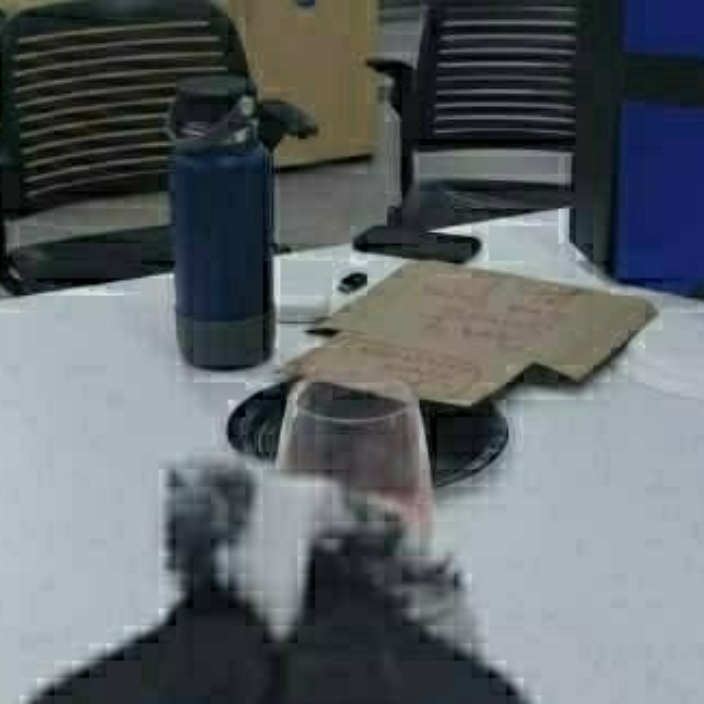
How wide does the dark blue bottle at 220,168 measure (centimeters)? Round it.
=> approx. 8cm
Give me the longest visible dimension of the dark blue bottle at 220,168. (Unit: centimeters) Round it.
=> approx. 24cm
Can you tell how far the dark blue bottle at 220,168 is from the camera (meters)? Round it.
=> approx. 1.14m
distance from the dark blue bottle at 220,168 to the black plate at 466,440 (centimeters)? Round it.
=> approx. 30cm
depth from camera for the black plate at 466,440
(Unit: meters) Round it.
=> approx. 1.08m
